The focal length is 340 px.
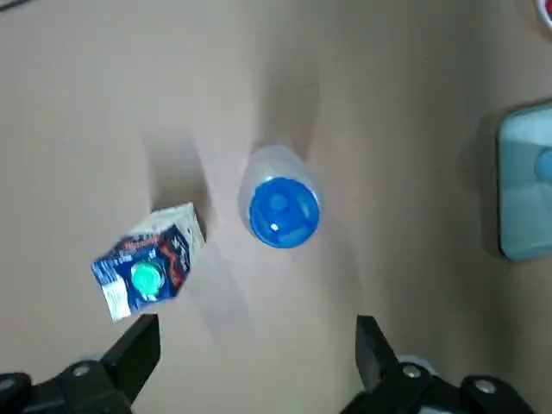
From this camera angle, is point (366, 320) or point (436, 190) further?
point (436, 190)

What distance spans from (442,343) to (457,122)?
0.407 metres

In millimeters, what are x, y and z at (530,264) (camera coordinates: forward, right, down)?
(599, 458, 95)

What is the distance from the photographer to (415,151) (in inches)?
20.99

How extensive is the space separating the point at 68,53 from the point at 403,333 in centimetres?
70.9

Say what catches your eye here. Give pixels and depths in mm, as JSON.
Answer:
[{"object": "carton", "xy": [148, 260], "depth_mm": 362}]

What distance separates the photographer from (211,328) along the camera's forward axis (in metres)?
0.590

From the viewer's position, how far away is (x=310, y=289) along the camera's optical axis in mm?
583

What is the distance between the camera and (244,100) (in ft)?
1.632

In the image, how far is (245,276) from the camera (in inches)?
22.42

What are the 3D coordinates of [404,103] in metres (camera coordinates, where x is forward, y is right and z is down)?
(0.513, 0.196, -0.167)

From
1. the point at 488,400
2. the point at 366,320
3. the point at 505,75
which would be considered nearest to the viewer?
the point at 488,400

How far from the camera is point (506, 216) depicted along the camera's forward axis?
564mm

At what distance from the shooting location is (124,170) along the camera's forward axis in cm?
51.2

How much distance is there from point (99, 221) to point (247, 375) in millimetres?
380

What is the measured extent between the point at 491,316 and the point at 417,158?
0.344 meters

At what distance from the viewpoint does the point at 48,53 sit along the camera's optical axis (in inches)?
18.28

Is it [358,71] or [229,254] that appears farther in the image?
[229,254]
